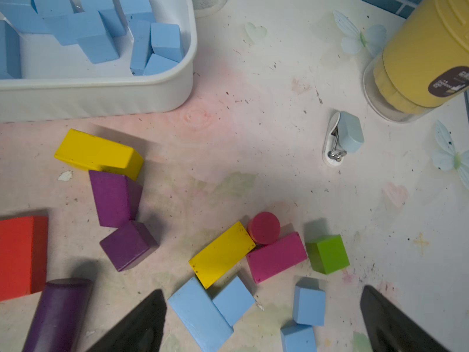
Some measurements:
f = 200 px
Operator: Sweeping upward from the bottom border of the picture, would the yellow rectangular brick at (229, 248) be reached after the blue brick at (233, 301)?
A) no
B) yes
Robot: B
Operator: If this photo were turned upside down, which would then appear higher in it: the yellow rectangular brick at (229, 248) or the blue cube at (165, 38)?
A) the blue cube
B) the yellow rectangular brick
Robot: B
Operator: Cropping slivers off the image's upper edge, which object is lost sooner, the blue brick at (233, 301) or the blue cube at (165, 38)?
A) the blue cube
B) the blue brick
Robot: A
